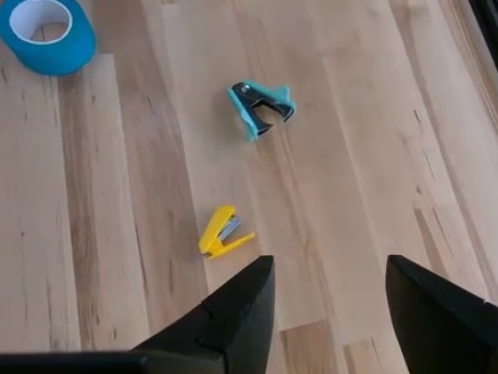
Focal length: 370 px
If the arm was aimed at the yellow stapler at pixel (223, 223) but stopped at the blue tape roll at pixel (56, 57), on which side of its target did it miss, left or right?
Left.
If the yellow stapler at pixel (223, 223) is going to bump into the blue tape roll at pixel (56, 57) by moving sideways, it has to move which way in the picture, left or right?
Left.
